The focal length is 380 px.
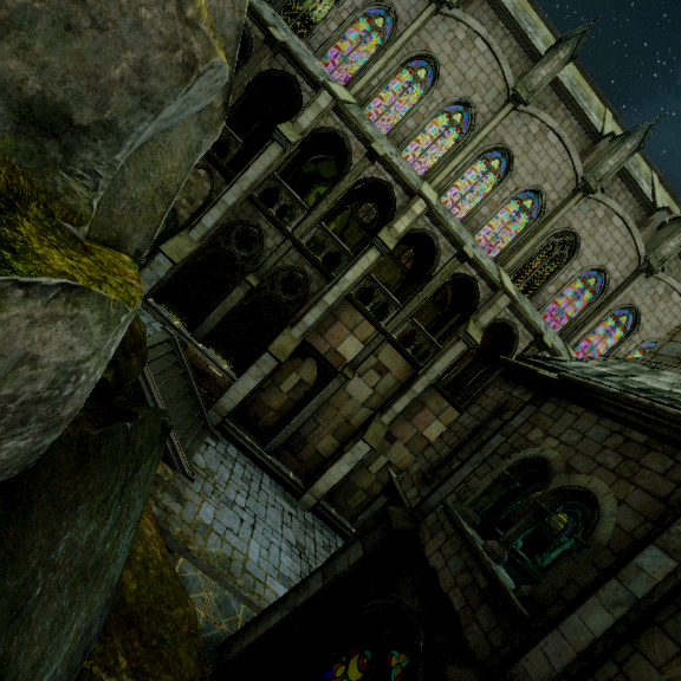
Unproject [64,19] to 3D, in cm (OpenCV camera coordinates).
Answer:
(-108, -125, 148)

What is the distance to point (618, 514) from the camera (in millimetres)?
5124

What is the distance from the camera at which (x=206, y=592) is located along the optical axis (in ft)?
30.5

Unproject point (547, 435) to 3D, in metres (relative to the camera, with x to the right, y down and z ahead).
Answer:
(3.82, 1.77, 7.06)

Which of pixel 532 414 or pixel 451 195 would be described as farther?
pixel 451 195

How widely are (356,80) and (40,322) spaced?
2185cm

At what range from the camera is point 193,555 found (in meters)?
10.2

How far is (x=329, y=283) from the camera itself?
17.5 m

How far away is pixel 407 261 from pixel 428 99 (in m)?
18.2

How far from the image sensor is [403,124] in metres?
20.0

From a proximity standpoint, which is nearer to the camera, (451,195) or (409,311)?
(409,311)

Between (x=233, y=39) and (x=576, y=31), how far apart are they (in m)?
24.8

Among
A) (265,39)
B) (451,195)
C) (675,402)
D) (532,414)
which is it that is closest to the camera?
(675,402)

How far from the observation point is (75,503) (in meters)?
2.90

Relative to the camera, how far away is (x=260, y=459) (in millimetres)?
17504

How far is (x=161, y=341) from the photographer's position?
14.7 metres

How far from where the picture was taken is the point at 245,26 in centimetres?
1599

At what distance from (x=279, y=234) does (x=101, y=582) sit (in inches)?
584

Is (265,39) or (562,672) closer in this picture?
(562,672)

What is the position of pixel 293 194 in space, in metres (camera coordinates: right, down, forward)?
(-2.07, -6.36, 16.65)

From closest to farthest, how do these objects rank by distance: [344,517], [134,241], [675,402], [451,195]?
[134,241], [675,402], [344,517], [451,195]

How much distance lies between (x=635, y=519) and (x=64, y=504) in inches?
251

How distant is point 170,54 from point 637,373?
928 cm
